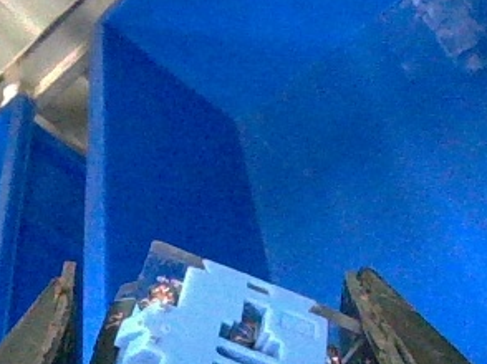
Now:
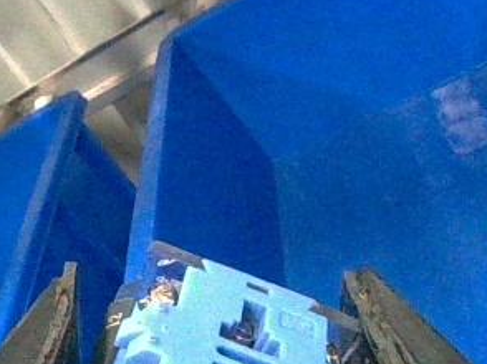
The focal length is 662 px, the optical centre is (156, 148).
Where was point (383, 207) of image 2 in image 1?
[347, 150]
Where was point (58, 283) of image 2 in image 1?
on the gripper
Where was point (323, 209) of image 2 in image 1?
[290, 161]
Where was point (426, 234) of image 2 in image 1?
[392, 172]
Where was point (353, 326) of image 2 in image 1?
on the gripper
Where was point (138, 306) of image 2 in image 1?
on the gripper
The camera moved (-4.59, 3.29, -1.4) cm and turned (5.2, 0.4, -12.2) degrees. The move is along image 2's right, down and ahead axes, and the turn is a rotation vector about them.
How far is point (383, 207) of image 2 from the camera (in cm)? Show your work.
Match in image 1: (347, 150)
Lens distortion: small
Corrected for the turn = (347, 150) rotated by (-5.2, -0.4, 12.2) degrees = (332, 250)
Disparity in x = 332 − 383 = -51 px
Pixels from centre = 332 − 156 = 176 px
Depth = (focal length × move right − pixels from centre × move ahead) / disparity = (662 × (-4.59) − 176 × (-1.4)) / (-51) = (-3038.58 − (-246.4)) / (-51) = -2792.18 / (-51) = 54.7 cm
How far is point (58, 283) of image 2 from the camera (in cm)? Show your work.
Match in image 1: it moves with the camera, so can't triangulate
Estimated depth ≈ 9.0 cm
